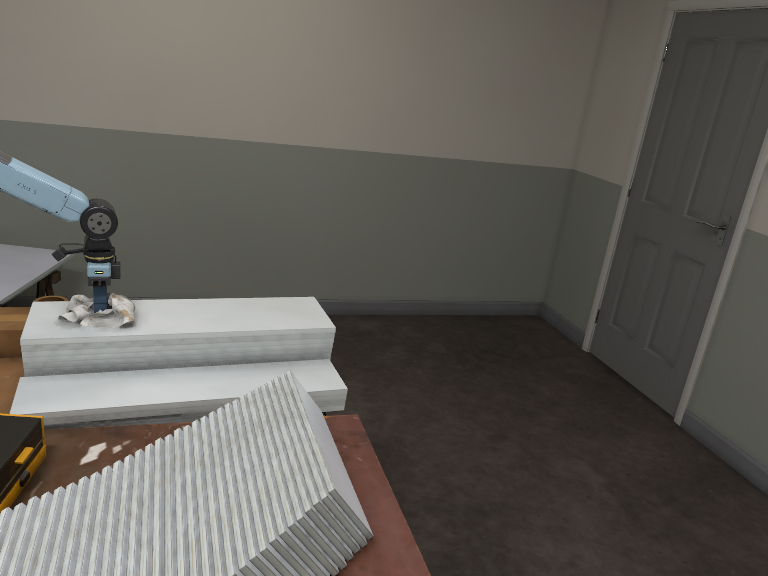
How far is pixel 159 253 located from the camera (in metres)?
3.61

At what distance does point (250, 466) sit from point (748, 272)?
2.63m

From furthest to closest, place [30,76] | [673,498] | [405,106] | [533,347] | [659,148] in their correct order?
[533,347] → [405,106] → [659,148] → [30,76] → [673,498]

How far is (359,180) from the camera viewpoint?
378.9cm

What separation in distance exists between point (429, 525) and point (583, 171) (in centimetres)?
265.0

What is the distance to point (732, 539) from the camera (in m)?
2.43

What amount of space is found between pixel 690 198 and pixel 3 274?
3.33m

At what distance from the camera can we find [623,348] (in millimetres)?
3672

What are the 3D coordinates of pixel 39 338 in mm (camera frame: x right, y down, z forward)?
(-758, 111, 1384)

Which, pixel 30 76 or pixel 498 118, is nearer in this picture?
pixel 30 76

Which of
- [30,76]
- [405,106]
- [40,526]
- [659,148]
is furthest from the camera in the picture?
[405,106]

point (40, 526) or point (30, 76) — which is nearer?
point (40, 526)

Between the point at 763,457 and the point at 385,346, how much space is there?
6.376ft

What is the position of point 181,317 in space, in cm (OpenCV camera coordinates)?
(-50.9, 7.4, 157.9)

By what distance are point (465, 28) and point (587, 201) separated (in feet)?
4.32

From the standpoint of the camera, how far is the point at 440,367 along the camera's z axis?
3519 mm

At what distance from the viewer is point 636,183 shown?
3.59m

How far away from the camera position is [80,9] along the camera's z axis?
3.08 meters

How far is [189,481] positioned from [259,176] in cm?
278.9

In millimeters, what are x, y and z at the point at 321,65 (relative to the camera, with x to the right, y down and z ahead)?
(-347, -1235, 3492)

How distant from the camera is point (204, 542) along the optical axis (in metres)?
0.90

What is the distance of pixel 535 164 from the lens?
4084 mm
